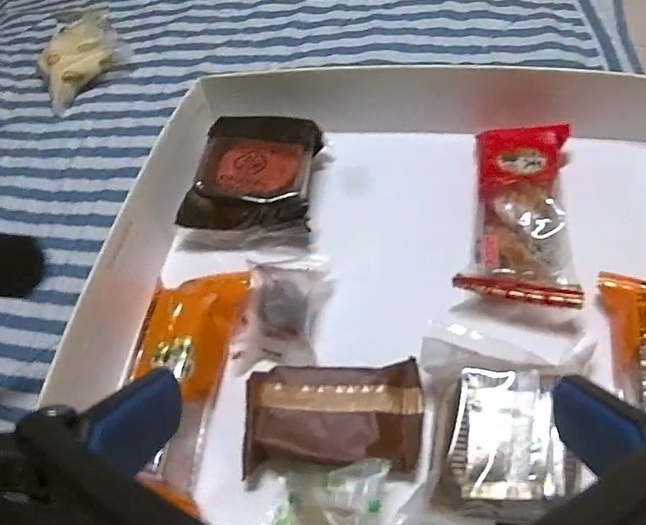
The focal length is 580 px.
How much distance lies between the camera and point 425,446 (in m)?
0.240

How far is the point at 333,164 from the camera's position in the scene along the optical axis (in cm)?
36.5

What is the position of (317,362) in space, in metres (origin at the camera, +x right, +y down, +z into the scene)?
(-0.003, 0.049, 0.280)

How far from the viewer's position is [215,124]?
0.357 meters

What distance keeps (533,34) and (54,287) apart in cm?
38.9

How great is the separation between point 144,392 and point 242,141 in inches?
9.82

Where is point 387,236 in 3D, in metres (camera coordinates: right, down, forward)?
(0.036, -0.015, 0.324)

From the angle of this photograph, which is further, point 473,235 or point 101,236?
point 101,236

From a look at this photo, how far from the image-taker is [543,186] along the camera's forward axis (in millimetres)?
286

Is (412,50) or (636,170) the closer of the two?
(636,170)

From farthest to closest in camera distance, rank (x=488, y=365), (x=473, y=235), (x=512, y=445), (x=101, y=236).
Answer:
(x=101, y=236), (x=473, y=235), (x=488, y=365), (x=512, y=445)

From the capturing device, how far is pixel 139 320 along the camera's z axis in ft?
1.048

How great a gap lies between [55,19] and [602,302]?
609 millimetres

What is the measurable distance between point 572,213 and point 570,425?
217mm

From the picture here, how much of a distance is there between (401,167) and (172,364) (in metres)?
0.183

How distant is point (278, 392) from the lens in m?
0.261

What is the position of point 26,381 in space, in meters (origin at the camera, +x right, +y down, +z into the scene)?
(-0.177, 0.071, 0.307)

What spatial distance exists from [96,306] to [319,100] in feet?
0.628

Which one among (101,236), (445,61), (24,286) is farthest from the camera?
(445,61)

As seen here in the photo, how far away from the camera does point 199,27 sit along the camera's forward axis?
0.490 meters

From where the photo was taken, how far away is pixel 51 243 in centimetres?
37.0

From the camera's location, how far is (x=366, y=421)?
246 millimetres
